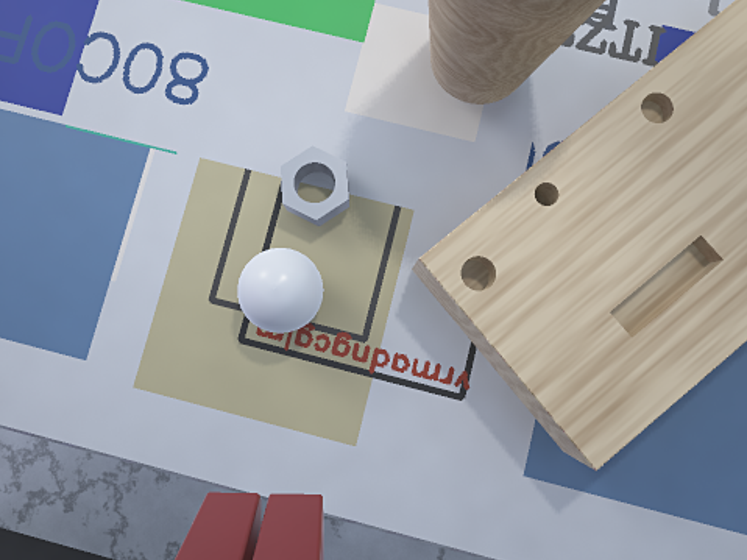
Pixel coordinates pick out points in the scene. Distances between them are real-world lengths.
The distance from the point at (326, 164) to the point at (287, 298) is 7.2cm.
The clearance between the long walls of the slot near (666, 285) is 1.4cm.
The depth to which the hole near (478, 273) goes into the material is 1.4cm.
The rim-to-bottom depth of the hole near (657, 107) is 0.9cm.
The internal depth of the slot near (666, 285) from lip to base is 1.0cm.
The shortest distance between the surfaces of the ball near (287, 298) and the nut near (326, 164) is 1.8cm.
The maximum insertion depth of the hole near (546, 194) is 1.9cm.
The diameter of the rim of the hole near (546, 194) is 1.1cm.
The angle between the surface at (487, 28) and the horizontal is 83°.
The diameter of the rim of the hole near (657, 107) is 1.4cm.
